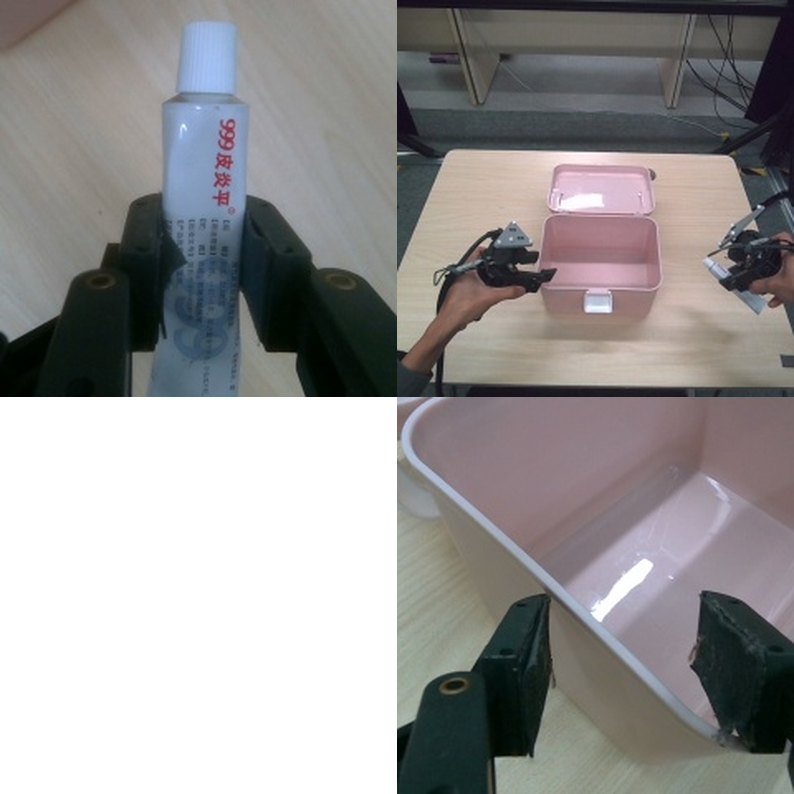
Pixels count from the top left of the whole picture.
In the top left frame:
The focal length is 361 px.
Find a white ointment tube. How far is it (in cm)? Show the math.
Location: (204, 174)
Opposite edges: (162, 208), (244, 211)
Apparent span = sqrt((244 - 162)^2 + (211 - 208)^2) = 82 px
True span: about 2.0 cm
Depth = focal length * true span / apparent span = 361 * 2.0 / 82 = 8.8 cm
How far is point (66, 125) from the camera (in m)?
0.202
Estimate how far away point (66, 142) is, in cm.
20.2
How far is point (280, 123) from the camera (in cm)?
20.8
